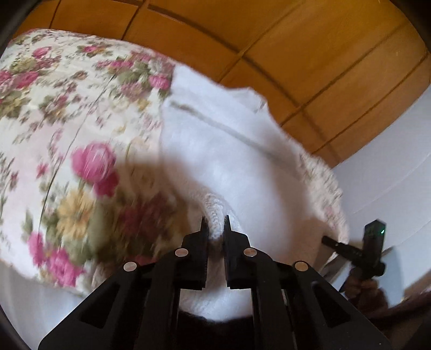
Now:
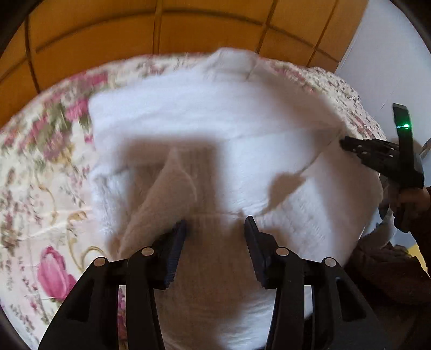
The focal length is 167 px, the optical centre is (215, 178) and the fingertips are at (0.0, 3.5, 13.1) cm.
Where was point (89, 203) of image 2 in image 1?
[155, 141]
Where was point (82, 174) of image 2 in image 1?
[152, 124]
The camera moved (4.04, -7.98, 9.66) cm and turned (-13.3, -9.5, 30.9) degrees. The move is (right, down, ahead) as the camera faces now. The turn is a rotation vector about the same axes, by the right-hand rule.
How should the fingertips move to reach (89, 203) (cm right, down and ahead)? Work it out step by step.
Match in image 1: (155, 141)
Lens distortion: too large to triangulate
Depth ≈ 12.1 cm
Right of the camera ≈ -11.7 cm
Down from the camera ≈ 2.3 cm
Offset = (right, down, depth) - fingertips = (-11.7, 2.3, 12.1) - (0.0, 3.5, 13.1) = (-11.7, -1.2, -1.0) cm
Between the fingers? no
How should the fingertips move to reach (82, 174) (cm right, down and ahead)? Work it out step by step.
Match in image 1: (152, 124)
Lens distortion: too large to triangulate
Depth ≈ 13.6 cm
Right of the camera ≈ -14.4 cm
Down from the camera ≈ -0.5 cm
Offset = (right, down, depth) - fingertips = (-14.4, -0.5, 13.6) - (0.0, 3.5, 13.1) = (-14.4, -4.0, 0.5) cm
Between the fingers? no
